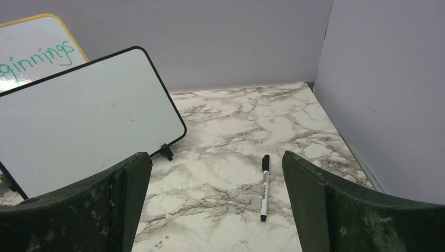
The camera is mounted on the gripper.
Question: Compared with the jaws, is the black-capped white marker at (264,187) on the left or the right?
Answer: right

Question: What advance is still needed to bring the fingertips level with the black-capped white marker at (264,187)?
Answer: roughly 10.0 centimetres

